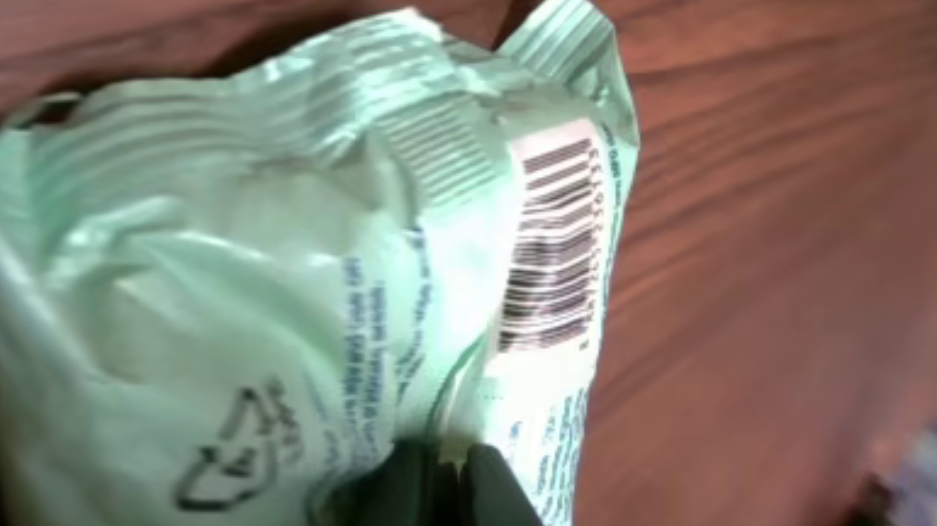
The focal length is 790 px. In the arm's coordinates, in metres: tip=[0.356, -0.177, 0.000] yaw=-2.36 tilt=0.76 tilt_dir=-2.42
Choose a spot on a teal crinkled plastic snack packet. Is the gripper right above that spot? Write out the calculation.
Teal crinkled plastic snack packet: pixel (283, 256)
Where the gripper would land: (354, 419)
Error right in the image ≈ -0.018 m
Error up in the image ≈ 0.040 m
Image right, in the arm's axes = (cos(yaw), sin(yaw)) = (cos(-2.36), sin(-2.36)) = (-0.710, -0.704)
Image up, in the arm's axes = (-sin(yaw), cos(yaw)) = (0.704, -0.710)
Move = error right × image right + error up × image up = -0.018 × (-0.710, -0.704) + 0.040 × (0.704, -0.710) = (0.041, -0.016) m
Target = tip + move = (0.356, -0.177) + (0.041, -0.016) = (0.397, -0.193) m
Distance to move = √(0.041² + (-0.016)²) = 0.044 m
Lined up (within 0.02 m)? 0.044 ≥ 0.02, so no
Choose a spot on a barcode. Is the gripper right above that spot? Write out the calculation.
Barcode: pixel (556, 269)
Where the gripper would land: (354, 419)
Error right in the image ≈ 0.015 m
Error up in the image ≈ 0.026 m
Image right, in the arm's axes = (cos(yaw), sin(yaw)) = (cos(-2.36), sin(-2.36)) = (-0.710, -0.704)
Image up, in the arm's axes = (-sin(yaw), cos(yaw)) = (0.704, -0.710)
Move = error right × image right + error up × image up = 0.015 × (-0.710, -0.704) + 0.026 × (0.704, -0.710) = (0.008, -0.029) m
Target = tip + move = (0.356, -0.177) + (0.008, -0.029) = (0.364, -0.206) m
Distance to move = √(0.008² + (-0.029)²) = 0.030 m
Lined up (within 0.02 m)? 0.030 ≥ 0.02, so no
